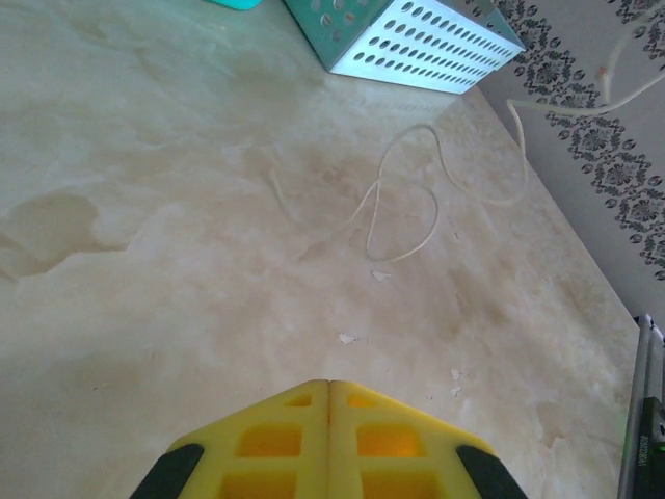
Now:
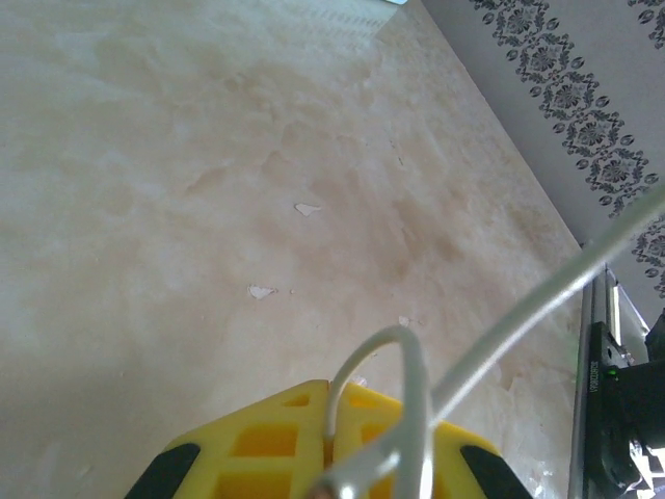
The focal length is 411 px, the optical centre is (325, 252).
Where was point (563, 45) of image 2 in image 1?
[614, 128]
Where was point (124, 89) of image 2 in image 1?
[259, 185]
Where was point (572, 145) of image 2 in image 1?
[624, 219]
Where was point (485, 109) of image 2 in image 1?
[537, 184]
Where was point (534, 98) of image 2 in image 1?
[586, 174]
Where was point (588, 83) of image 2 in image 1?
[640, 163]
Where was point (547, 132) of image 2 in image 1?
[599, 206]
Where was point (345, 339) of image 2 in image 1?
[408, 382]
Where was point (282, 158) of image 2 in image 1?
[363, 234]
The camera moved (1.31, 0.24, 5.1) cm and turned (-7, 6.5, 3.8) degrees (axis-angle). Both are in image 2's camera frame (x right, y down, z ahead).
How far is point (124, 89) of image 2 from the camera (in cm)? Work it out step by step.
In image 1: (259, 185)
Lens distortion: small
Corrected for the turn = (259, 185) rotated by (7, -6.5, -3.8) degrees = (201, 136)
Parallax in x = 201 - 124 = 77 px
Pixels from centre = 201 - 325 = -124 px
Depth = (focal length * move right - pixels from centre * move ahead) / parallax = (411 * 1.31 - (-124) * 5.1) / 77 = (538.41 - (-632.4)) / 77 = 1170.81 / 77 = 15.2 cm
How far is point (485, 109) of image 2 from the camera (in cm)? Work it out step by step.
In image 1: (537, 184)
Lens distortion: small
Corrected for the turn = (537, 184) rotated by (7, -6.5, -3.8) degrees = (480, 124)
Parallax in y = 124 - 109 = 15 px
Pixels from centre = 124 - 252 = -128 px
Depth = (focal length * move down - pixels from centre * move ahead) / parallax = (411 * 0.24 - (-128) * 5.1) / 15 = (98.64 - (-652.8)) / 15 = 751.44 / 15 = 50.1 cm
